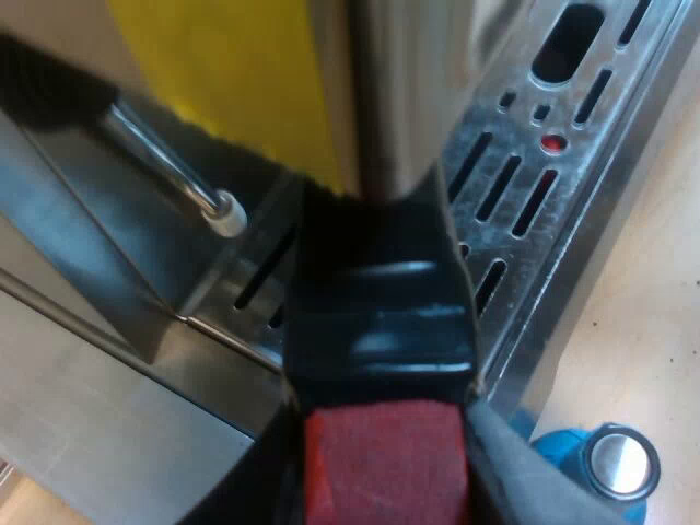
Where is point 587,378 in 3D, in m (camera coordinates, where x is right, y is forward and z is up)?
(0.099, 0.288, -0.043)

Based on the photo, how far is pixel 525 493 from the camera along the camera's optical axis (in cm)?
7.7

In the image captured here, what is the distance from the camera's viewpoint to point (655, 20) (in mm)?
299

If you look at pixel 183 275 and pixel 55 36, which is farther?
pixel 183 275

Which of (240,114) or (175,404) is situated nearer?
(240,114)

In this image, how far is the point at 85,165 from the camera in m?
0.179

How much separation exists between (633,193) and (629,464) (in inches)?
4.92

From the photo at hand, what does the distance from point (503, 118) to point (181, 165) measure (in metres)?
0.144

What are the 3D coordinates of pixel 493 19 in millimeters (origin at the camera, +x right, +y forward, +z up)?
(13, 66, 26)

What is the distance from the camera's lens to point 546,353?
0.242 metres

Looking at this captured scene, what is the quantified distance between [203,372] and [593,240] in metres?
0.157

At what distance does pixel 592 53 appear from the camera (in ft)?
0.968

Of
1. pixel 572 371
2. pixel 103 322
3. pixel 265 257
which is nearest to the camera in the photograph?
pixel 103 322

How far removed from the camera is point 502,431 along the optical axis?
0.092 m

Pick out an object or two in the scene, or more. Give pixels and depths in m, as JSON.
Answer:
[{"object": "wooden bench", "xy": [656, 284], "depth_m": 0.305}, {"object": "blue tamper", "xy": [613, 465], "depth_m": 0.204}, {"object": "handle", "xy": [383, 465], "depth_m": 0.080}]

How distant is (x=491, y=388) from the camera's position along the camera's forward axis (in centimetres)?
23.2

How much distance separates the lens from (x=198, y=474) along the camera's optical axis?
0.758 feet
